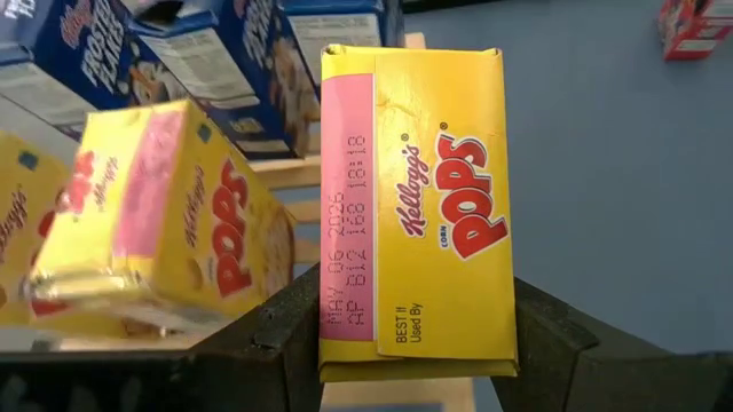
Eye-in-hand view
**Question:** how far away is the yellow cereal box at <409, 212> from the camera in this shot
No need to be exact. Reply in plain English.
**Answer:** The depth of the yellow cereal box at <409, 212> is 7 centimeters.

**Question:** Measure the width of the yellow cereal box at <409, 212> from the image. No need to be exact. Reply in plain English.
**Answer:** The true width of the yellow cereal box at <409, 212> is 4 centimeters.

